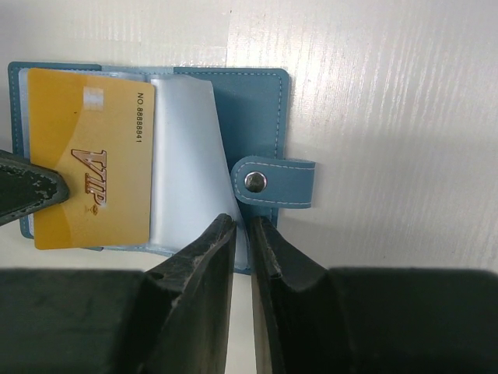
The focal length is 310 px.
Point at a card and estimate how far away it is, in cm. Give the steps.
Location: (92, 122)
Edges: (91, 75), (91, 246)
Apparent span = 246 - 75 = 171 px
Actual span ~ 8.0 cm
Distance = focal length * actual span / apparent span = 310 * 8.0 / 171 = 14.5 cm
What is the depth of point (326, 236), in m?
0.16
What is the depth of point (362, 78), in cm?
13.9
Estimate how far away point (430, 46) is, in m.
0.13
